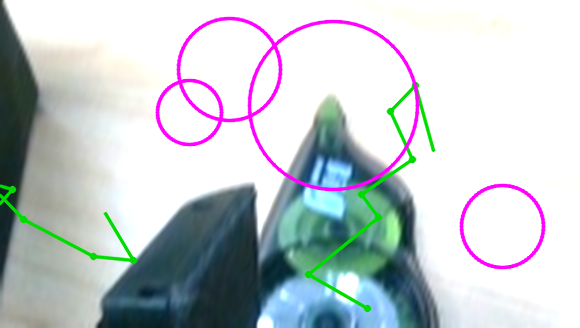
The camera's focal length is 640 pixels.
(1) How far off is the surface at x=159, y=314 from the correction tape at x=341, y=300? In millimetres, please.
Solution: 82
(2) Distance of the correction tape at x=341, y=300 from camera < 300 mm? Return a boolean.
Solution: true
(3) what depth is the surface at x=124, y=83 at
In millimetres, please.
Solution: 229
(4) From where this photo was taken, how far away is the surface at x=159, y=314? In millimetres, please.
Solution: 70
